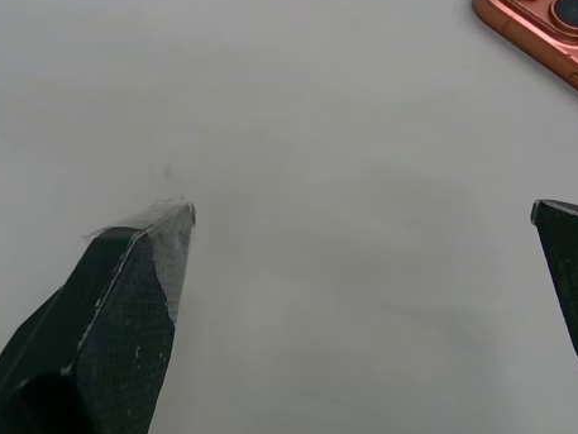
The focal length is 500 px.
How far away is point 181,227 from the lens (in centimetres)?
9.5

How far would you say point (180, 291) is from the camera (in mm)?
94

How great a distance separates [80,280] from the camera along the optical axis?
6.7 centimetres

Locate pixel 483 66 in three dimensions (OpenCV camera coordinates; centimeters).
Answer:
(6.3, -4.9, 15.6)

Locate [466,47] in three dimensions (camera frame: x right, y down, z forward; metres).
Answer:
(0.058, -0.056, 0.158)

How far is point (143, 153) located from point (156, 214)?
0.174 feet

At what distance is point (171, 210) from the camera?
0.092 m

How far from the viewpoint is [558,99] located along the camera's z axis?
152mm

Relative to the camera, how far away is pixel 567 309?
87mm

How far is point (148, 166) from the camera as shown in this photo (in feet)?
0.442

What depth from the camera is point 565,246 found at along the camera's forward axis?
8.8 cm

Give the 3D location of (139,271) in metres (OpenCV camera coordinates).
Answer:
(-0.022, 0.008, 0.074)

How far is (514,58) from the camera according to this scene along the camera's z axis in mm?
158
